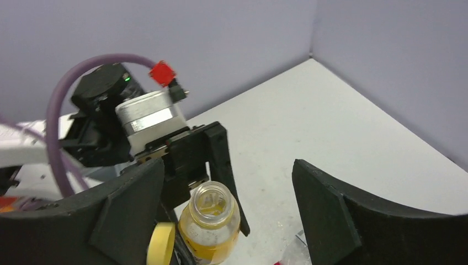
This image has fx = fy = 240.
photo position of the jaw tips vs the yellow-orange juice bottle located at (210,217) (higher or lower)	higher
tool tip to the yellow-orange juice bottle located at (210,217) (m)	0.060
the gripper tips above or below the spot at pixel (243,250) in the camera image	above
